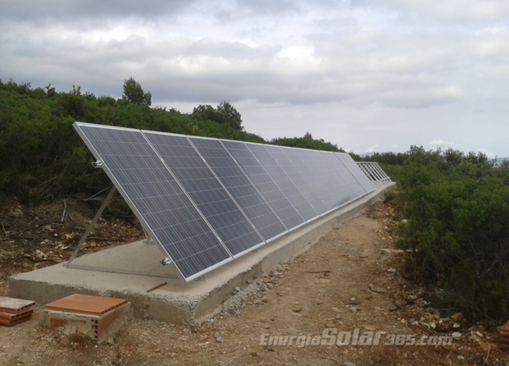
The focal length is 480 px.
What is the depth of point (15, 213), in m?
9.73
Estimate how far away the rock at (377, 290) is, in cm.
730.9
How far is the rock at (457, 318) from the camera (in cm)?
589.8
